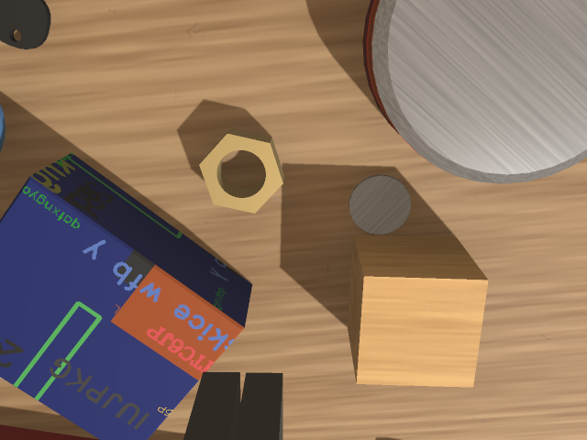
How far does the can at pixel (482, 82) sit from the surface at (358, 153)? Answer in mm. 55 mm
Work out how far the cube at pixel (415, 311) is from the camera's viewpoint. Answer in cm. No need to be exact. 19 cm
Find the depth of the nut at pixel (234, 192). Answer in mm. 212 mm
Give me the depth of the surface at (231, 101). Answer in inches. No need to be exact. 8 in
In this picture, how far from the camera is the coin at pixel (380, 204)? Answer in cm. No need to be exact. 22 cm
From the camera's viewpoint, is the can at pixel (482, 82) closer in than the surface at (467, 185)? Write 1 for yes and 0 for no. 1
